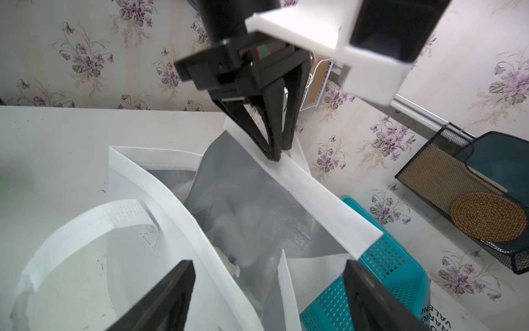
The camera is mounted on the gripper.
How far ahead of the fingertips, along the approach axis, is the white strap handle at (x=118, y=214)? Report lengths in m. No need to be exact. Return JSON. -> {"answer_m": 0.04}
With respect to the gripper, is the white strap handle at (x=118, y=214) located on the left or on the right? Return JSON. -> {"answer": "left"}
